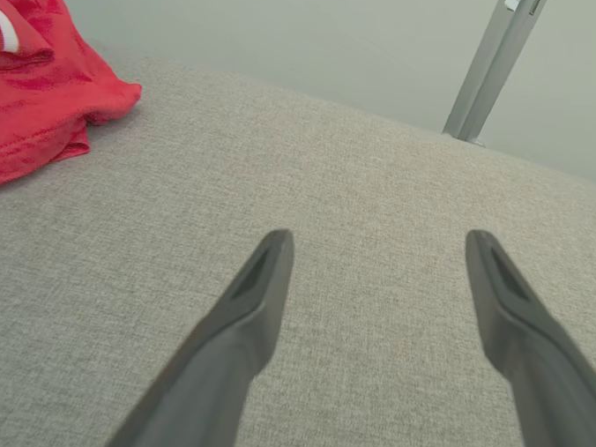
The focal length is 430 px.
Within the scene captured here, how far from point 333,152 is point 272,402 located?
20.9 cm

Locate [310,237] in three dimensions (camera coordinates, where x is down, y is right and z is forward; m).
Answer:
(0.008, 0.008, 0.262)

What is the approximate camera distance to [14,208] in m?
0.24

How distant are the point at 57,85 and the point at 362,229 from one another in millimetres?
211

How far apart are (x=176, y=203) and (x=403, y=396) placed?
0.548 feet

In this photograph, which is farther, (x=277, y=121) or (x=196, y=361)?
(x=277, y=121)

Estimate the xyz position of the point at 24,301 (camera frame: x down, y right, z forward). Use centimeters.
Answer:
(3.4, -11.9, 20.5)

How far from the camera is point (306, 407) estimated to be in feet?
0.61

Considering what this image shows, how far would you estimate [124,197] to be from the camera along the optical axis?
263 mm

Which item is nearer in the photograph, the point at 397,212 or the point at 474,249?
the point at 474,249

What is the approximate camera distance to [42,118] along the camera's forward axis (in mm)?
262

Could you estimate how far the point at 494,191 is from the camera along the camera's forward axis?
350mm

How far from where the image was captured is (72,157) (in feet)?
0.93

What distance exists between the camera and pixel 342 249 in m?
0.26

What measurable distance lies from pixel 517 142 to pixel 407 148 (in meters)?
0.48

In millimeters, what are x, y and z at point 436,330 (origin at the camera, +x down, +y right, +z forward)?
(58, 75, 224)

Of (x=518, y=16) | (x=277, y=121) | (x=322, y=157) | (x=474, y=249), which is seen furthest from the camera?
(x=518, y=16)

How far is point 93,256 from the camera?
0.23 meters

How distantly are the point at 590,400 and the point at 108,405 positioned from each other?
6.83 inches

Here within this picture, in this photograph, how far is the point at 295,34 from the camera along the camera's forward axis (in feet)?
2.30

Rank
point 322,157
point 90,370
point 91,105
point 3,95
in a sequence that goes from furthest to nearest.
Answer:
point 322,157, point 91,105, point 3,95, point 90,370

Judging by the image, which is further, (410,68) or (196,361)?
(410,68)

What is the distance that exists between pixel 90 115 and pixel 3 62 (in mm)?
52
